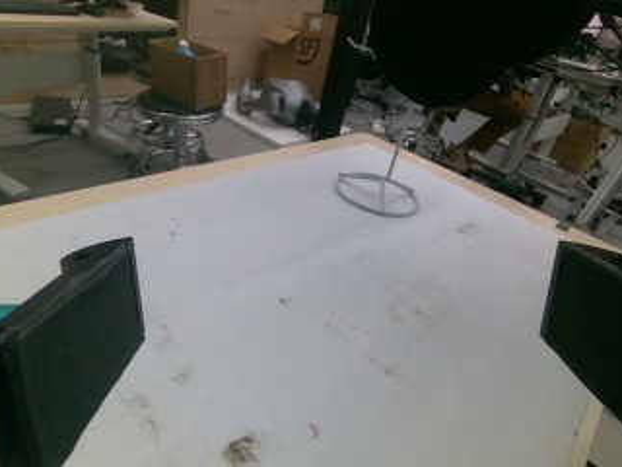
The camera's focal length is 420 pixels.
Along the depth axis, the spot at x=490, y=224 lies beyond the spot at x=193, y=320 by 306 mm.
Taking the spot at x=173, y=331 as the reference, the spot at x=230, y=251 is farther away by 113 mm.
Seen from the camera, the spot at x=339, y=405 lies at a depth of 333 mm.
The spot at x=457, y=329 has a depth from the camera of 440 mm.
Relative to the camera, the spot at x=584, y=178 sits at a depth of 3295 mm.
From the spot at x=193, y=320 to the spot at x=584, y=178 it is 3698 mm.
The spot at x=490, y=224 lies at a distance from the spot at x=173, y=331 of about 527 mm.
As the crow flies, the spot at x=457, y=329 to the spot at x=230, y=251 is 257 mm.
